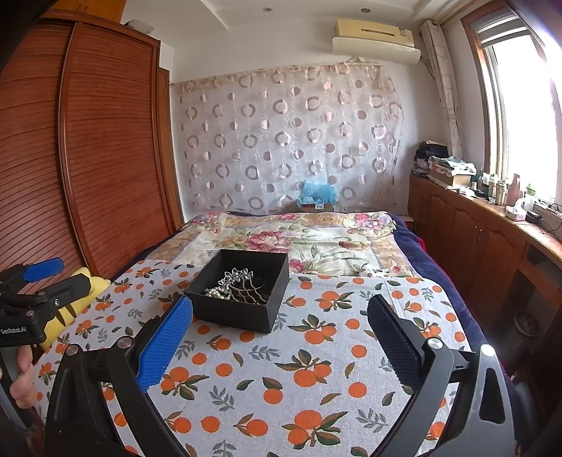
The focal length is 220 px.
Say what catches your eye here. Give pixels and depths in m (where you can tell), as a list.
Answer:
- silver hair comb (242, 283): 0.344 m
- orange-print cloth (298, 369): 0.223 m
- yellow plush toy (76, 305)
- pearl string (216, 292)

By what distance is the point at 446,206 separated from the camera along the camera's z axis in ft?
4.212

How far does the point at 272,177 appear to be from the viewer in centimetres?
211.0

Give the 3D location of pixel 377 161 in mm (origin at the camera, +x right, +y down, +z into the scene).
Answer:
(947, -738, 1871)

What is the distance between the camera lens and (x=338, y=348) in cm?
24.5

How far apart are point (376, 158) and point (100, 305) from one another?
2221mm

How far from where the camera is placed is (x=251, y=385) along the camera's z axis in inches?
8.08

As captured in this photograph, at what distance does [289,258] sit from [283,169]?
130.3 centimetres

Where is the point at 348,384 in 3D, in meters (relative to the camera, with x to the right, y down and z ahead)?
(0.078, 0.167, 0.195)

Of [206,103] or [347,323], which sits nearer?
[347,323]

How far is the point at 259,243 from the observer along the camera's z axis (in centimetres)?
117.5

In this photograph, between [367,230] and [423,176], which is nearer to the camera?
[367,230]

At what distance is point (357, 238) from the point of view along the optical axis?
1164 mm

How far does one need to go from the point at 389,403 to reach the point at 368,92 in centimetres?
226.2

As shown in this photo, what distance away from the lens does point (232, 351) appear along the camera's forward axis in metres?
0.252

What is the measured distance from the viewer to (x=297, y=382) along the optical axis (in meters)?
0.207

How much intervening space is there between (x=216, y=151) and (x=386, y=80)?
1909mm

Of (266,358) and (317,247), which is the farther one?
(317,247)
